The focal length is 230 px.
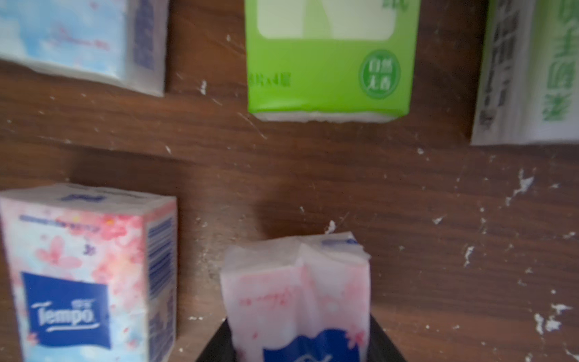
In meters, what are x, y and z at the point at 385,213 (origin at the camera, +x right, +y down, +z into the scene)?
(0.045, 0.014, 0.107)

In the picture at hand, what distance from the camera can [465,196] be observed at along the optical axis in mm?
106

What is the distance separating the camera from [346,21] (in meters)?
0.070

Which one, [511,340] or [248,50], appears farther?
[511,340]

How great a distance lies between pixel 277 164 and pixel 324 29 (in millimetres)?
52

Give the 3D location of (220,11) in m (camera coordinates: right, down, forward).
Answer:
(-0.029, -0.065, 0.097)

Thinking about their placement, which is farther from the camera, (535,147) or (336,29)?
(535,147)

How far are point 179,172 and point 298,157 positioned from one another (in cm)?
5.6

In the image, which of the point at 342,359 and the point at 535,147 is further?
the point at 535,147

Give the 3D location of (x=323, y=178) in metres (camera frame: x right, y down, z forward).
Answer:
(0.016, -0.001, 0.106)

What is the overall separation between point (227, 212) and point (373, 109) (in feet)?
0.246

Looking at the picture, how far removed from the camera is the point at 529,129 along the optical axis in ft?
0.245

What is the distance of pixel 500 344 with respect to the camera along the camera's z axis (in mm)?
115

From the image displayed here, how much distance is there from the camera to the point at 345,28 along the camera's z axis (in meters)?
0.071

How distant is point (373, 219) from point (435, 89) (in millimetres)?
59

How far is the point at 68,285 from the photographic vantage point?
84mm

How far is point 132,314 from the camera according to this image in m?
0.087

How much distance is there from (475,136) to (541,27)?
0.038 m

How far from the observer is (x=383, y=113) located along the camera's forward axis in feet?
0.258

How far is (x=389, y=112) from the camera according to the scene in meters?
0.077

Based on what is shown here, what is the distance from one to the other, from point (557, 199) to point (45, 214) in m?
0.213
